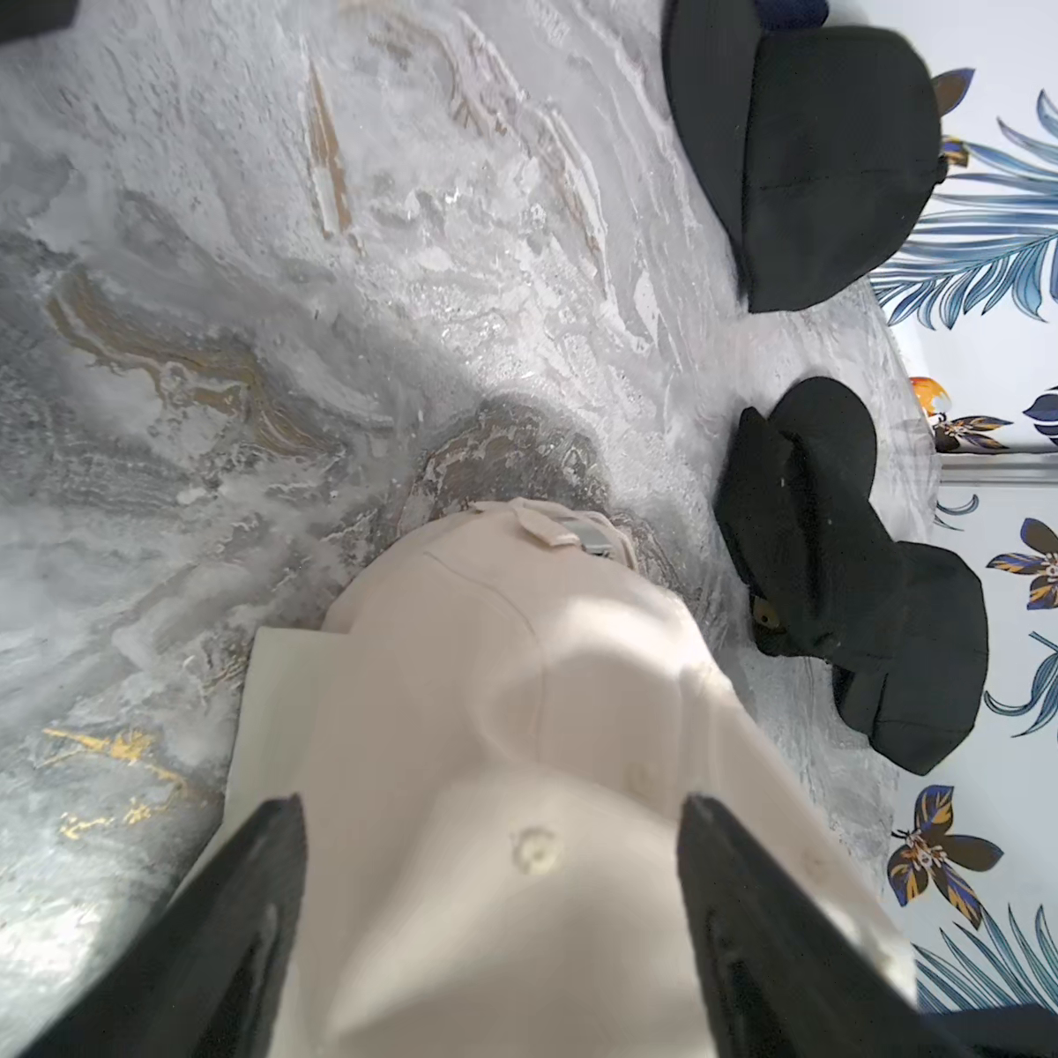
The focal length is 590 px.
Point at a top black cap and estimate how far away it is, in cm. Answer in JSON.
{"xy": [804, 115], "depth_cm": 34.8}
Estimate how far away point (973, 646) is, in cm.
54.5
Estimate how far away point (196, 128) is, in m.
0.170
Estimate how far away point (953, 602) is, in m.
0.561
